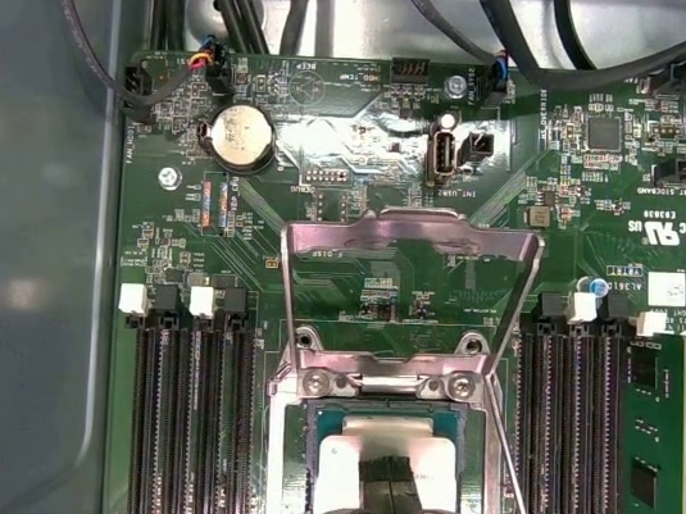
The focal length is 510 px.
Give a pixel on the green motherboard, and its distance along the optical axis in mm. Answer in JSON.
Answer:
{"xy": [334, 153], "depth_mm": 172}

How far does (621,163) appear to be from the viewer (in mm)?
172

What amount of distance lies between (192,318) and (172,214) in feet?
0.119

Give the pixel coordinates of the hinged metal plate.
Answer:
(409, 232)

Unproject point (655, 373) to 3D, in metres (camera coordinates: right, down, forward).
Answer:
(0.092, 0.034, 0.145)

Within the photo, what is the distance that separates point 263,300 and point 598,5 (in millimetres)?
165

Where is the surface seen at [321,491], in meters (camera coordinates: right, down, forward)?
(-0.007, 0.072, 0.154)

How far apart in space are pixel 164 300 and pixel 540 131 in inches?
5.28

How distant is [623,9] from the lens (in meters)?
0.191

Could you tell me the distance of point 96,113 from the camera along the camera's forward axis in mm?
160

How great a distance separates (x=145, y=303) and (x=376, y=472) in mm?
85

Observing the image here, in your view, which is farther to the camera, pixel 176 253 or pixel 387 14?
pixel 387 14

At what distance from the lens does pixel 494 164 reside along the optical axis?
0.565 ft

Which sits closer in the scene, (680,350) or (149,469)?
(680,350)

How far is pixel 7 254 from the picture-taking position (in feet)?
0.391

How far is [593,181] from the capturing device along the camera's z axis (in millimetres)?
172

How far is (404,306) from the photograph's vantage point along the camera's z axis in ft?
0.550

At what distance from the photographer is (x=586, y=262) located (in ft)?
0.556

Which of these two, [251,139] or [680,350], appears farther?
[251,139]
